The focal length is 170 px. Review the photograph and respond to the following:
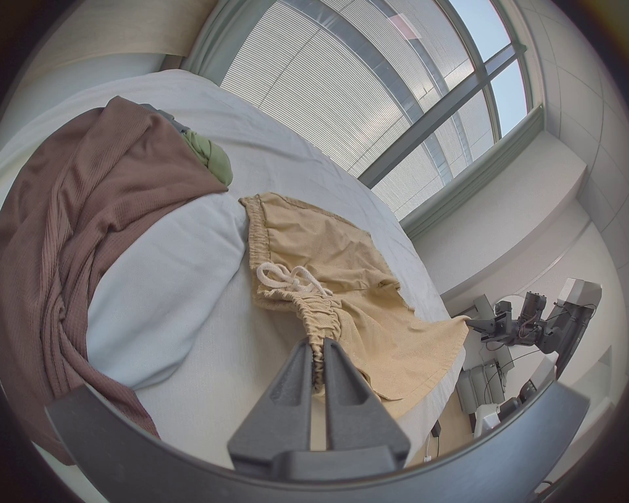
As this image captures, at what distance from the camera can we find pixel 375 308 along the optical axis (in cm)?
30.5

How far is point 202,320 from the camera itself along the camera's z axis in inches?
5.43

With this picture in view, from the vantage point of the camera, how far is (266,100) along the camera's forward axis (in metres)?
0.818

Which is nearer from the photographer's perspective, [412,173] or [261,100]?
[261,100]

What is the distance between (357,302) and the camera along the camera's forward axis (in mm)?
295

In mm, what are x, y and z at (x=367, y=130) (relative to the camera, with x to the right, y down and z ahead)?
(405, -930, 1091)

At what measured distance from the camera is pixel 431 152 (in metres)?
1.221

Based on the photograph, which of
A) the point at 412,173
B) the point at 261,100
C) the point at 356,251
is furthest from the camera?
the point at 412,173

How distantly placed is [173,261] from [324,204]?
0.425m

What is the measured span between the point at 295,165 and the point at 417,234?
1.938 meters

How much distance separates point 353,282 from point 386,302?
0.112m

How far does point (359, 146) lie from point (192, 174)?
4.462ft

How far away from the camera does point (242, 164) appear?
1.093ft

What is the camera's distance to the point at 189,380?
0.335 ft

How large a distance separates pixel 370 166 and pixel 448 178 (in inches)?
38.30

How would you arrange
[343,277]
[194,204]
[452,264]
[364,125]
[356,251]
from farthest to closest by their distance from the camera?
[452,264] > [364,125] > [356,251] > [343,277] > [194,204]

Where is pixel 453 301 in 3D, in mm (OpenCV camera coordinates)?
(1980, 708, 1931)

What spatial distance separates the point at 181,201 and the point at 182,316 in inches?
4.72

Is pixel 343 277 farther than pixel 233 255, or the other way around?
pixel 343 277

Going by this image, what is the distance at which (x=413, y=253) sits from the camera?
1.063 meters

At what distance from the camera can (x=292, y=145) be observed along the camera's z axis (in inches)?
25.42

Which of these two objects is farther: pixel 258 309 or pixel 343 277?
pixel 343 277

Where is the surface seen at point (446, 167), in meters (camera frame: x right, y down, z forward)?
(1.352, -0.863, 1.347)
